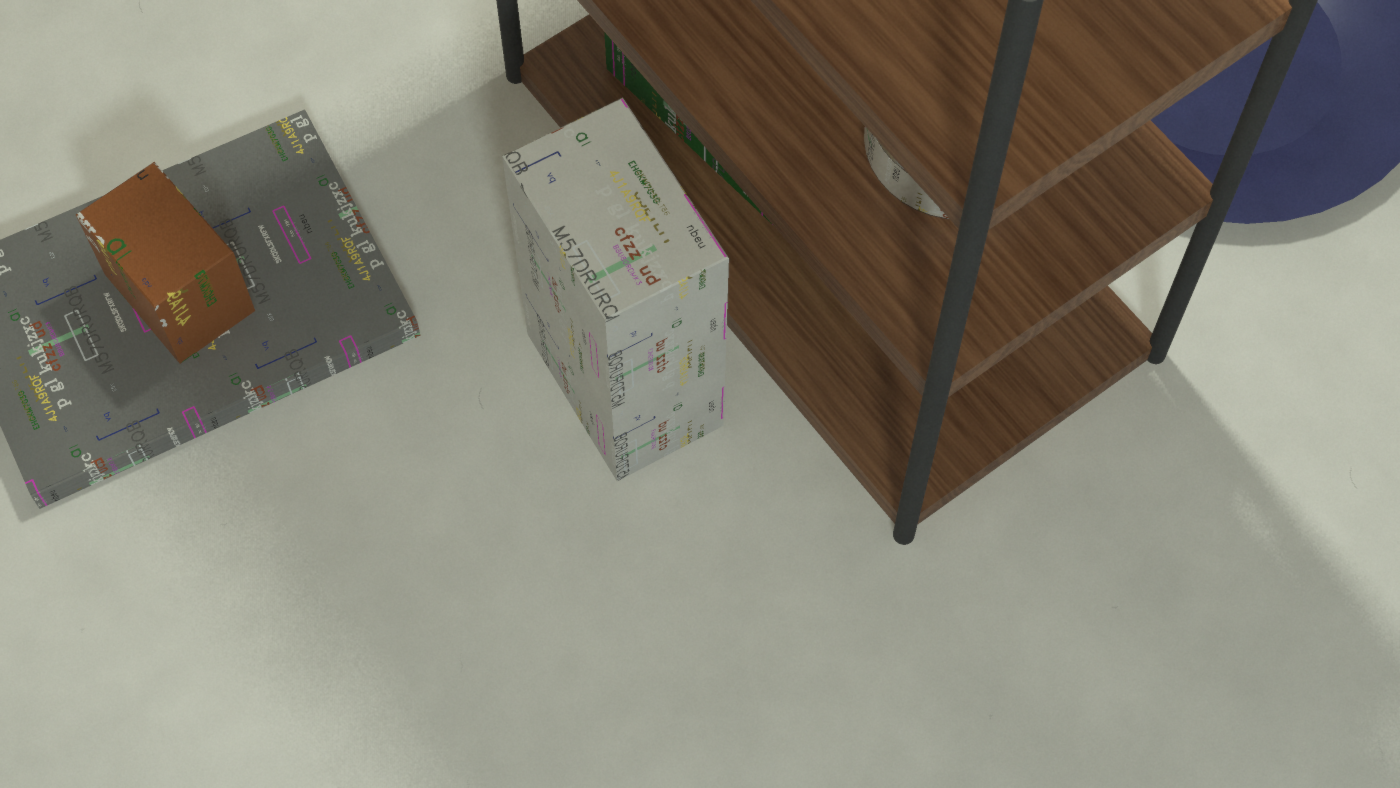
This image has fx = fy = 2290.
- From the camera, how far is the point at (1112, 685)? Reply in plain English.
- The scene depth at the point at (1112, 685) is 1117 mm.
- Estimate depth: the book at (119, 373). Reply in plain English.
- The book at (119, 373) has a depth from the camera of 1168 mm.
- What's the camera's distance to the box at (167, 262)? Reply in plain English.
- Along the camera's viewing axis, the box at (167, 262) is 1123 mm out.
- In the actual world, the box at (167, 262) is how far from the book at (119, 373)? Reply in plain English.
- The straight-line distance between the box at (167, 262) and the book at (119, 373) is 79 mm.
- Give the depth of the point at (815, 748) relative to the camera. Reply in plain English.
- The picture puts the point at (815, 748) at a depth of 1103 mm.
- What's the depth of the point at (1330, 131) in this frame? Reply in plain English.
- Looking through the camera, the point at (1330, 131) is about 1244 mm away.
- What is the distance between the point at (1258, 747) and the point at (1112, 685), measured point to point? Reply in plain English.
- As the crow flies, the point at (1258, 747) to the point at (1112, 685) is 75 mm.
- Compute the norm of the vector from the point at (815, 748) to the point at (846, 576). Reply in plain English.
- A straight line from the point at (815, 748) to the point at (846, 576) would be 90 mm long.
